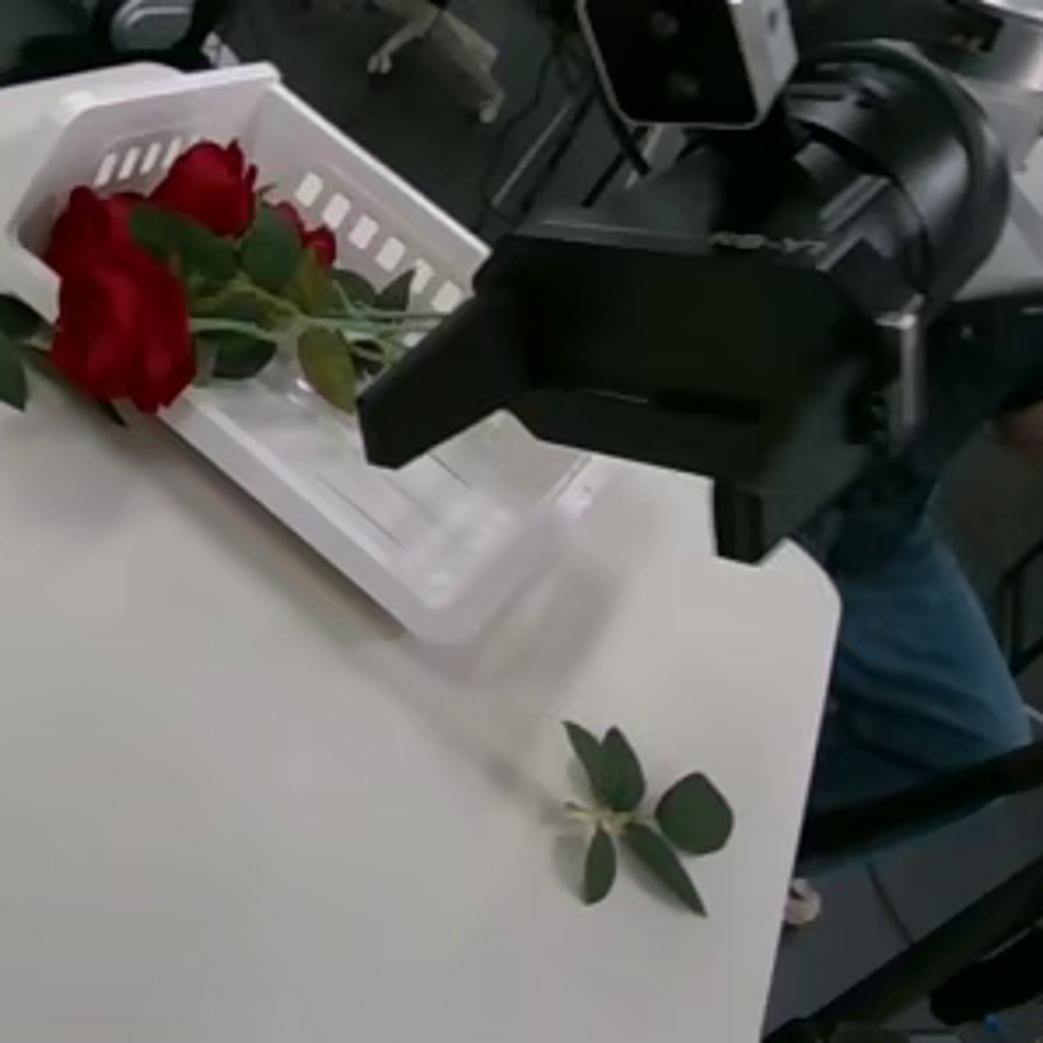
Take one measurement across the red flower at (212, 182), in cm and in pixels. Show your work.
True size ≈ 5.1 cm
Edge pixels: (175, 165), (254, 202)
Size in pixels = √((254 − 175)² + (202 − 165)²) = 87 px
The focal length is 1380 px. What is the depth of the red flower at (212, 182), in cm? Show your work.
Depth = focal length × true size / size in pixels = 1380 × 5.1 / 87 = 80.9 cm
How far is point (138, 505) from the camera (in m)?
0.724
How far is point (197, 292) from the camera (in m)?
0.766
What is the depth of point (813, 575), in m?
1.086
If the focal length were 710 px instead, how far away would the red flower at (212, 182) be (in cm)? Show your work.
Depth = focal length × true size / size in pixels = 710 × 5.1 / 87 = 41.6 cm
